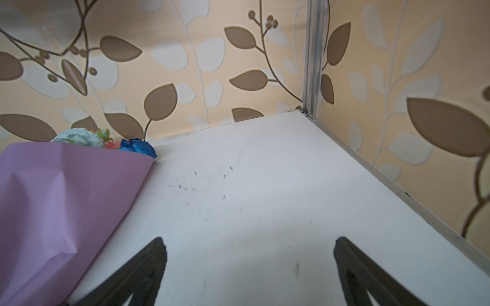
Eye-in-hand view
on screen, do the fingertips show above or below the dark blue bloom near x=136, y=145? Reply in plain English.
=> In the image, the fingertips are below the dark blue bloom near x=136, y=145.
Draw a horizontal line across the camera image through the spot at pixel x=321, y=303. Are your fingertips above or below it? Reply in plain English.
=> The fingertips appear above the spot at pixel x=321, y=303 in the camera image.
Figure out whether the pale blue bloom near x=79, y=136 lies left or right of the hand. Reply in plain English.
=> In this image, the pale blue bloom near x=79, y=136 sits on the gripper's left.
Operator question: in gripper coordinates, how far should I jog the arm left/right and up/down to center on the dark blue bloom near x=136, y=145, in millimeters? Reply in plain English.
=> The alignment correction needed for the dark blue bloom near x=136, y=145 in gripper coordinates is 225 mm to the left and 62 mm down.
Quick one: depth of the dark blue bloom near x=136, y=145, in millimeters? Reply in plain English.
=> As far as I can tell, the dark blue bloom near x=136, y=145 is 343 mm from the camera.
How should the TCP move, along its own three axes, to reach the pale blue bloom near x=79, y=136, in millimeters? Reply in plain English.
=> The fingertips will meet the pale blue bloom near x=79, y=136 after a gripper-frame move of 313 mm to the left, 36 mm down and 233 mm forward.
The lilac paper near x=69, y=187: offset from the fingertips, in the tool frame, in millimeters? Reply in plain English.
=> The fingertips will meet the lilac paper near x=69, y=187 after a gripper-frame move of 213 mm to the left, 42 mm down and 102 mm forward.
